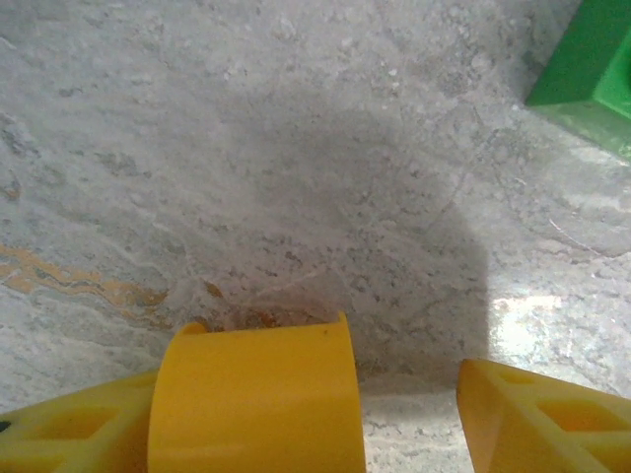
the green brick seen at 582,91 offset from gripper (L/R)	Right: 4.3 centimeters
